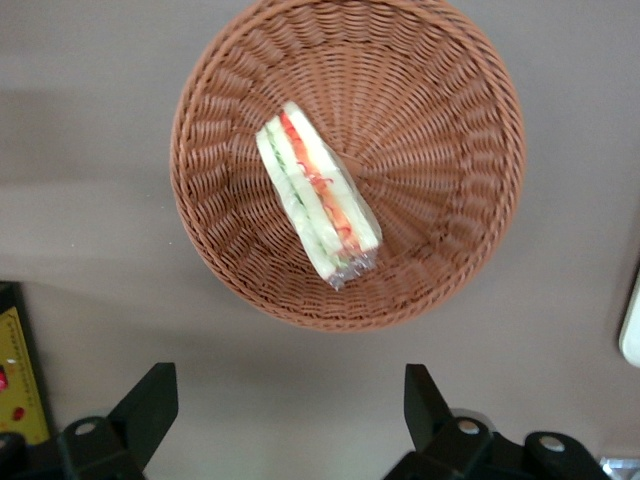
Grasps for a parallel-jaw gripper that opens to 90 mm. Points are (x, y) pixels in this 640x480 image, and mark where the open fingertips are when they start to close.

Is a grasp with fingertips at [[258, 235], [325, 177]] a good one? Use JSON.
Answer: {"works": false, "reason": "finger_hits_object"}

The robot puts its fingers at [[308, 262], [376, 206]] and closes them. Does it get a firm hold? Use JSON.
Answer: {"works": true}

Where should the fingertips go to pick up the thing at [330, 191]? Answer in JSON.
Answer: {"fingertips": [[291, 252], [364, 180]]}

